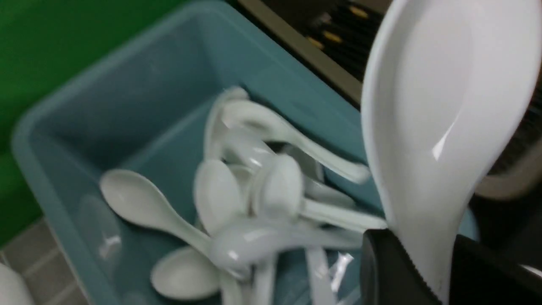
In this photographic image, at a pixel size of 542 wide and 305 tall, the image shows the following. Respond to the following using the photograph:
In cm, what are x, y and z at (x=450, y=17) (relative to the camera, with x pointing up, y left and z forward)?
(4.0, -5.3, 11.3)

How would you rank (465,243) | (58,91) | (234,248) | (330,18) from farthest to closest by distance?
(330,18) → (58,91) → (234,248) → (465,243)

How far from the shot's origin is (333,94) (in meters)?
0.29

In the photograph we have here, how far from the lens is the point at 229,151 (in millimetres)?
334

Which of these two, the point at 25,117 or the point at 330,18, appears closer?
the point at 25,117

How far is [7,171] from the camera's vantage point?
0.32m

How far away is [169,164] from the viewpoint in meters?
0.38

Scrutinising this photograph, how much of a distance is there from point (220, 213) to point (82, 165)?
13.9 cm

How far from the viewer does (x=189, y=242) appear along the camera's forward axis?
1.023 ft

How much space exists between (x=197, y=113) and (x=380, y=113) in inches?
12.15

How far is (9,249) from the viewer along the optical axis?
35.4 centimetres

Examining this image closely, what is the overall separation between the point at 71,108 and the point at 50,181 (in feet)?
0.25

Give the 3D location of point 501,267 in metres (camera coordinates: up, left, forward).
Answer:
(-0.028, -0.056, 0.094)

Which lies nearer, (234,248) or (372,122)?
(372,122)

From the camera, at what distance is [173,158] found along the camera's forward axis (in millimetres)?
379

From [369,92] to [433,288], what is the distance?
59 millimetres

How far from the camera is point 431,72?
0.12 meters

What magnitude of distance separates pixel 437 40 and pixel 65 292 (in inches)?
13.45

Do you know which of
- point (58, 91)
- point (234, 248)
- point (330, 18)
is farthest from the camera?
point (330, 18)

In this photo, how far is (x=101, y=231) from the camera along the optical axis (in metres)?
0.29

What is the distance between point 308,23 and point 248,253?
266mm

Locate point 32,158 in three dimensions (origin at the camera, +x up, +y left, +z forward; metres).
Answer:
(-0.005, 0.182, 0.294)
